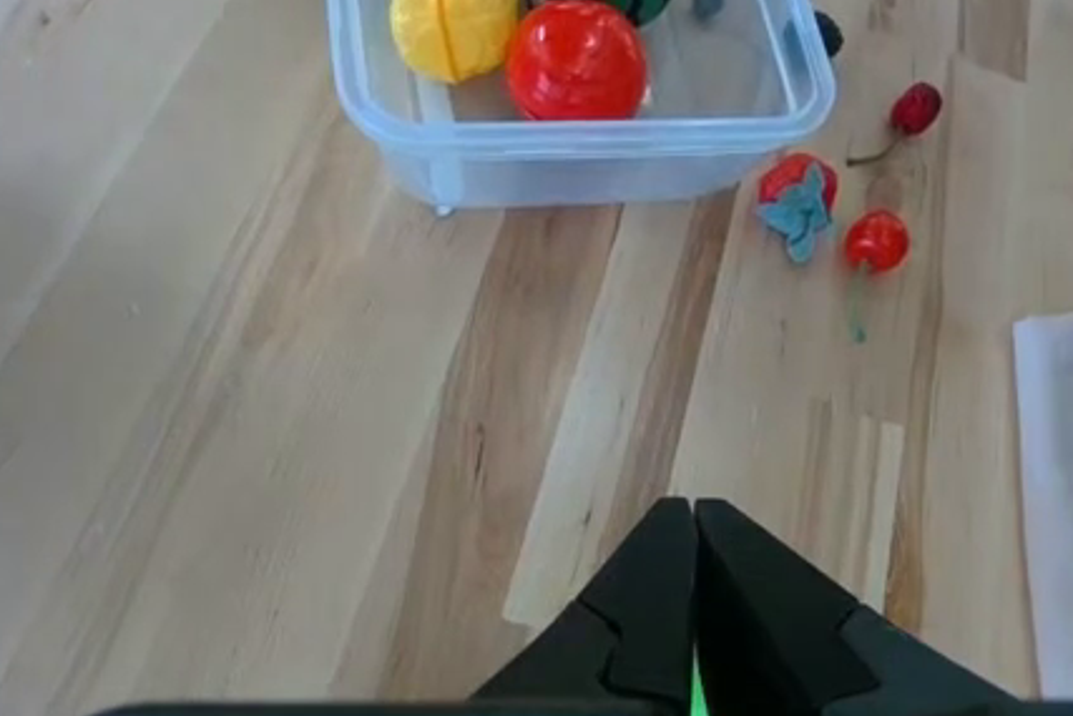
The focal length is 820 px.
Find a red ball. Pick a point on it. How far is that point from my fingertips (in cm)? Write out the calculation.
Where the fingertips would meet: at (707, 540), depth: about 11.0 cm
Red ball: at (579, 61), depth: about 30.2 cm
Forward = object depth - fingertip depth = 30.2 - 11.0 = 19.2 cm
Right of the fingertips: about -3.0 cm
Down from the fingertips: about -14.4 cm
Straight-line distance = sqrt(forward^2 + right^2 + down^2) = sqrt(19.2^2 + (-3.0)^2 + (-14.4)^2) = 24.2 cm
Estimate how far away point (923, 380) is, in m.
0.330
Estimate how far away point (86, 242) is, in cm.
27.4
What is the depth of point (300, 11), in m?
0.325
